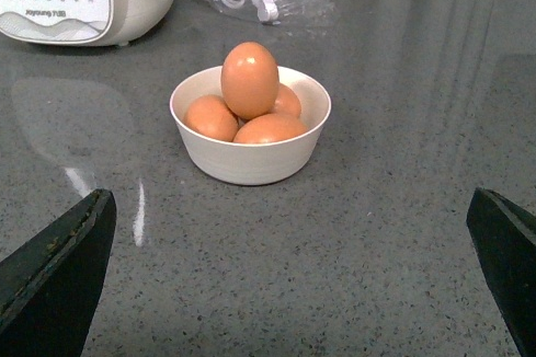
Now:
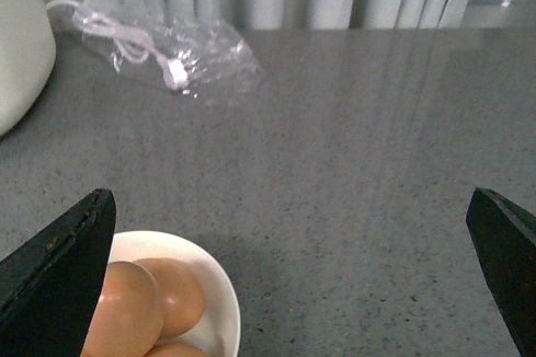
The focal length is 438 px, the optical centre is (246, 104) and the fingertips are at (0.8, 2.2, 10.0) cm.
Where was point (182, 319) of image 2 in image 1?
[286, 110]
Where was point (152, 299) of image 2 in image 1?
[272, 72]
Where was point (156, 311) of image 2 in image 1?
[274, 81]
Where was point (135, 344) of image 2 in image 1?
[259, 94]
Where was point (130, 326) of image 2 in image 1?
[258, 82]
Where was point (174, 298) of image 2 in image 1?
[281, 101]
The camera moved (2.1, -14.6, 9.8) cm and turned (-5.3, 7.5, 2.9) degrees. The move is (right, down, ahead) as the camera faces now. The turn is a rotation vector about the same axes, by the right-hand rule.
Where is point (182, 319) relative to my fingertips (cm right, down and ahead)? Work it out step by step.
In image 1: (286, 110)
Lens distortion: small
Corrected for the turn = (286, 110) rotated by (5.3, -7.5, -2.9) degrees = (228, 69)
Parallax in y = 69 - 319 = -250 px
Pixels from centre = 69 - 104 = -35 px
Depth = (focal length * move down - pixels from centre * move ahead) / parallax = (438 * (-14.6) - (-35) * 9.8) / (-250) = (-6394.8 - (-343)) / (-250) = -6051.8 / (-250) = 24.2 cm
Right of the camera = (x - centre x) * depth / focal length = (182 - 246) * 24.2 / 438 = -3.5 cm
Down from the camera = (y - centre y) * depth / focal length = (319 - 104) * 24.2 / 438 = 11.9 cm
From the fingertips = (right, down, depth) - fingertips = (-3.5, 11.9, 24.2) - (0.8, 2.2, 10.0) = (-4.3, 9.7, 14.2) cm
Is that point where the fingertips would close? no
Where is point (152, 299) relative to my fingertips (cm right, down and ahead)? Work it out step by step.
In image 1: (272, 72)
Lens distortion: small
Corrected for the turn = (272, 72) rotated by (5.3, -7.5, -2.9) degrees = (212, 31)
Parallax in y = 31 - 299 = -268 px
Pixels from centre = 31 - 104 = -73 px
Depth = (focal length * move down - pixels from centre * move ahead) / parallax = (438 * (-14.6) - (-73) * 9.8) / (-268) = (-6394.8 - (-715.4)) / (-268) = -5679.4 / (-268) = 21.2 cm
Right of the camera ≈ -4.6 cm
Down from the camera ≈ 9.6 cm
From the fingertips = (right, down, depth) - fingertips = (-4.6, 9.6, 21.2) - (0.8, 2.2, 10.0) = (-5.4, 7.4, 11.2) cm
Is that point where the fingertips would close? no
